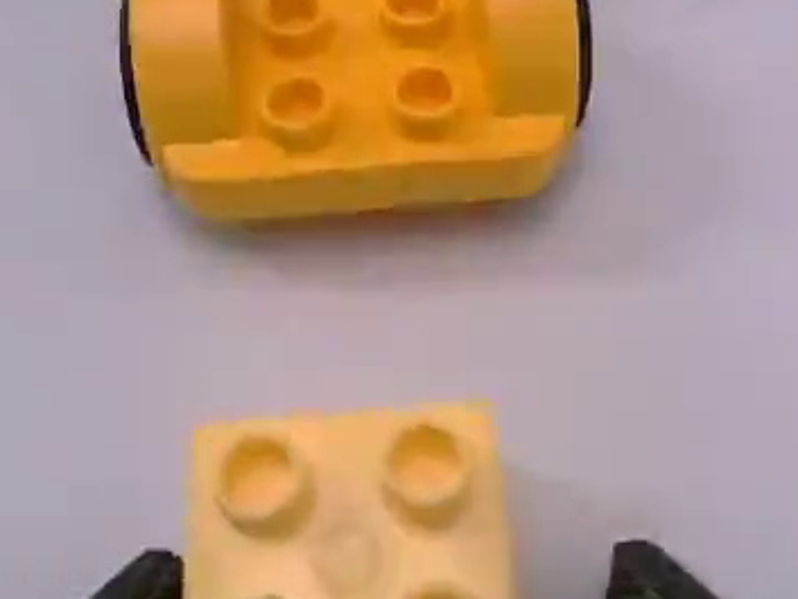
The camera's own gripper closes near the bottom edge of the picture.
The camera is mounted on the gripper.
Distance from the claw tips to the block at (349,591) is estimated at 1.7 centimeters.
